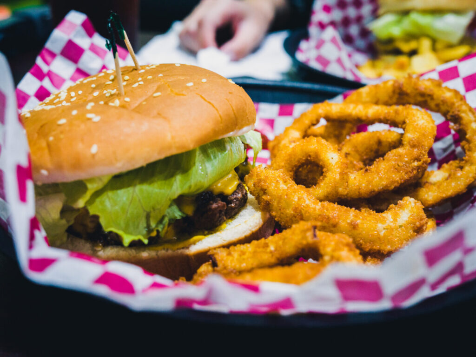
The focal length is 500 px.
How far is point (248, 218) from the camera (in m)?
0.260
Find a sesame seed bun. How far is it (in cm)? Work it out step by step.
Position in the image: (131, 120)
Endpoints: (28, 141), (247, 96)
Apparent size = sqrt((247 - 28)^2 + (141 - 96)^2) = 224 px
Real size ≈ 10.4 cm
Depth = focal length * real size / apparent size = 500 * 10.4 / 224 = 23.2 cm
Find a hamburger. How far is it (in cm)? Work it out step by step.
Position in the image: (146, 166)
Endpoints: (32, 155), (243, 174)
Apparent size = sqrt((243 - 32)^2 + (174 - 155)^2) = 212 px
Real size ≈ 10.1 cm
Depth = focal length * real size / apparent size = 500 * 10.1 / 212 = 23.8 cm
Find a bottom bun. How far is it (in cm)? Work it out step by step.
Position in the image: (187, 255)
Endpoints: (62, 247), (273, 228)
Apparent size = sqrt((273 - 62)^2 + (247 - 228)^2) = 212 px
Real size ≈ 10.4 cm
Depth = focal length * real size / apparent size = 500 * 10.4 / 212 = 24.5 cm
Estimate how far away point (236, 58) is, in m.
0.546
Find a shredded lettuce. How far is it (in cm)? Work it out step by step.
Position in the image: (142, 190)
Endpoints: (41, 222), (260, 148)
Apparent size = sqrt((260 - 41)^2 + (222 - 148)^2) = 231 px
Real size ≈ 10.8 cm
Depth = focal length * real size / apparent size = 500 * 10.8 / 231 = 23.4 cm
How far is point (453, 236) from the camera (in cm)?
18.0
